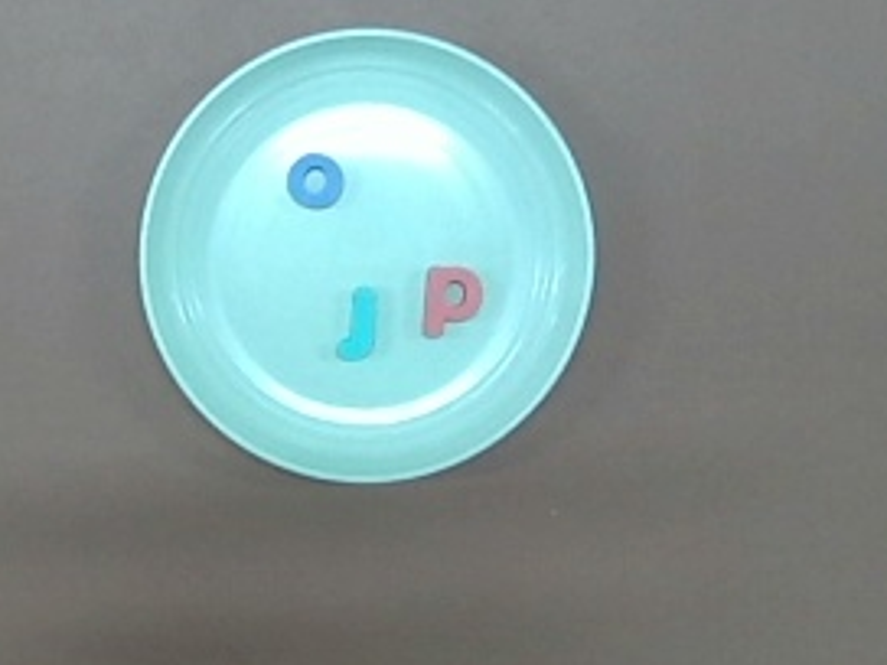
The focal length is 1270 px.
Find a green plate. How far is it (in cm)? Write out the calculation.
Position in the image: (259, 347)
Edge pixels: (141, 257), (595, 257)
Span in the image = 595 - 141 = 454 px
True span ≈ 19.7 cm
Distance from the camera = focal length · true span / span in the image = 1270 · 19.7 / 454 = 55.1 cm
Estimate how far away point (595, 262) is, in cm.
57.4
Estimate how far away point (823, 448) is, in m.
0.580
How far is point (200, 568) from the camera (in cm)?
58.9
